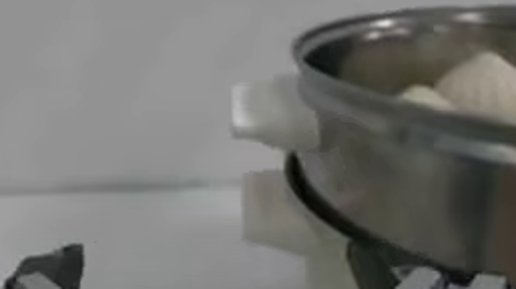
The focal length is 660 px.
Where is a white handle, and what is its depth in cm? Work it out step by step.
Position in the image: (272, 119)
Edges: (231, 112), (312, 112)
Apparent span = 312 − 231 = 81 px
Actual span ≈ 4.3 cm
Depth = focal length × actual span / apparent span = 660 × 4.3 / 81 = 35.0 cm
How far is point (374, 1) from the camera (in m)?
0.675
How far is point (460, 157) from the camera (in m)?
0.258
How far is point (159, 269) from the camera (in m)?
0.572
